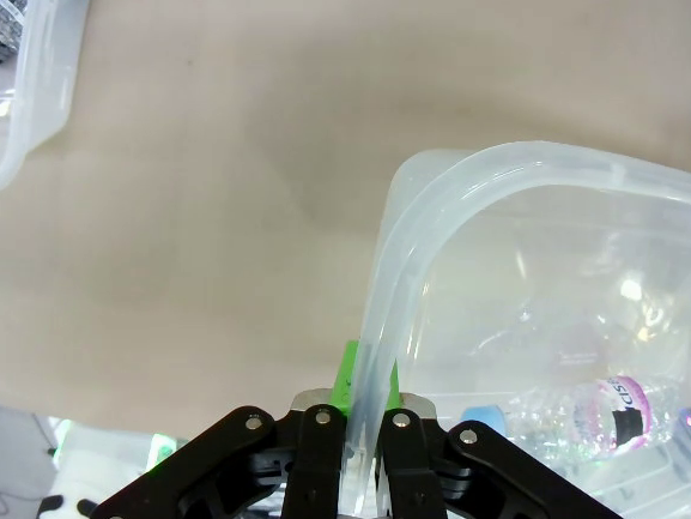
Q1. Give me the depth of the point at [249, 181]. Give it in centimetres.
A1. 29.2

Q2. Give me the depth of the point at [286, 386]. Give it in centimetres.
A2. 36.6

Q3. Give me the depth of the point at [66, 229]. Give it in centimetres.
A3. 28.7

Q4. Give me the depth of the point at [119, 54]. Give it in centimetres.
A4. 24.5

